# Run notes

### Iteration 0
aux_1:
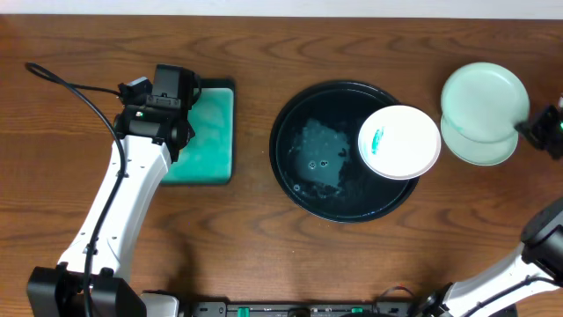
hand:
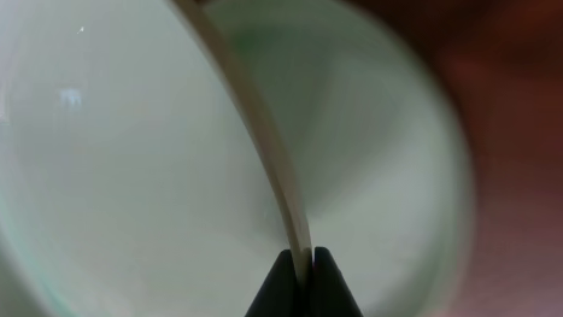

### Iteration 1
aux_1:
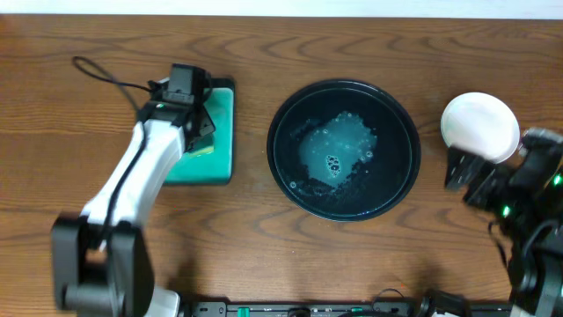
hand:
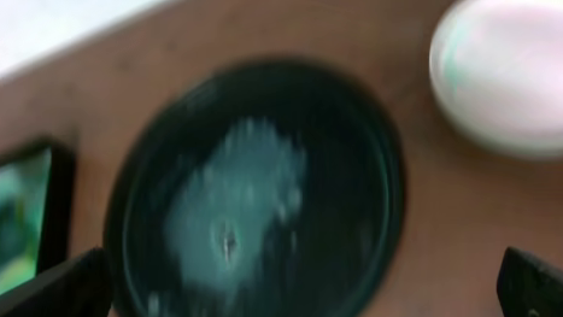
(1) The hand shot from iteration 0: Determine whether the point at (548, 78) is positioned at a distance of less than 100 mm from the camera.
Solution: No

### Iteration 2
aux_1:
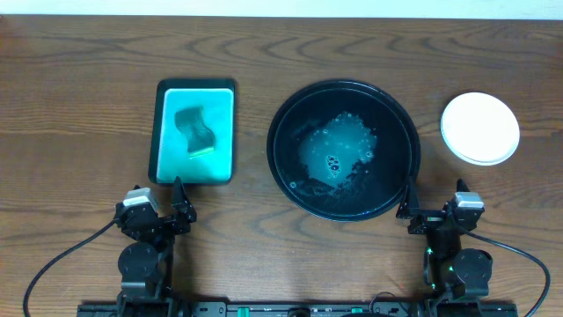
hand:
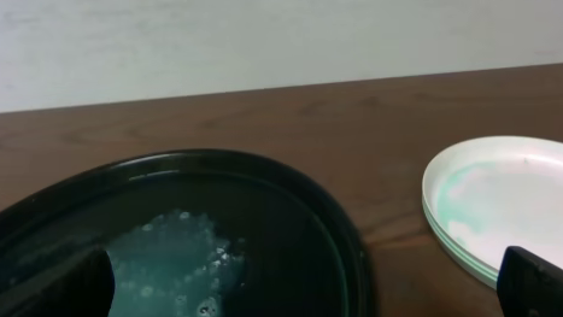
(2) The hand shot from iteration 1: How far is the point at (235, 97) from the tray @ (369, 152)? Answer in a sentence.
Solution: Taking depth into account, the point at (235, 97) and the tray @ (369, 152) are 197 mm apart.
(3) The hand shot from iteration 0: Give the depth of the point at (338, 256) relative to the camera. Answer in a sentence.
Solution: From where the picture was taken, the point at (338, 256) is about 188 mm away.
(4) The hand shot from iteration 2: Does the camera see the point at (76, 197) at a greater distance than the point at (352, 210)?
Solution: Yes
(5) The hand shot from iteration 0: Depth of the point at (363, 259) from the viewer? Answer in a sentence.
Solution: The image puts the point at (363, 259) at a depth of 183 mm.
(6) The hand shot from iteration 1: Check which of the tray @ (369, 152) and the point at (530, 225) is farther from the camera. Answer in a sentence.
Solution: Of the tray @ (369, 152) and the point at (530, 225), the one with the larger depth is the tray @ (369, 152).
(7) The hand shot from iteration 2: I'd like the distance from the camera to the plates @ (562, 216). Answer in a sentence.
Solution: The depth of the plates @ (562, 216) is 311 mm.
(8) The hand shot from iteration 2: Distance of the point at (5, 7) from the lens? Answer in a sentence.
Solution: Judging by eye, the point at (5, 7) is 560 mm from the camera.
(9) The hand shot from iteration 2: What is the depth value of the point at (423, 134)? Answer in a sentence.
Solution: The estimated depth of the point at (423, 134) from the camera is 450 mm.
